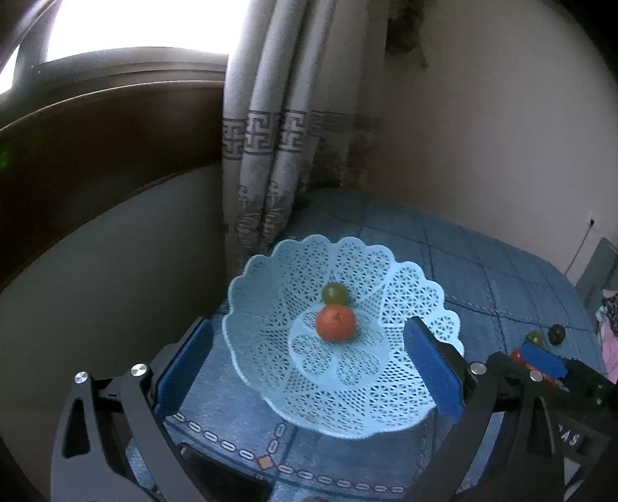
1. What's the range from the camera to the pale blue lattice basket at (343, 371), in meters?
0.199 m
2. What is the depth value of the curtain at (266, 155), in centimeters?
24.3 cm
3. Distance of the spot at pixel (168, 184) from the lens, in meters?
0.232 m
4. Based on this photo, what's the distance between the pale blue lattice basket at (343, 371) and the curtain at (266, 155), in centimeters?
23.5 cm
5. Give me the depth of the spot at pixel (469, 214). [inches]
40.7 in
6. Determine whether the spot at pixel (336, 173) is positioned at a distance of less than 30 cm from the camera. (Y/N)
N
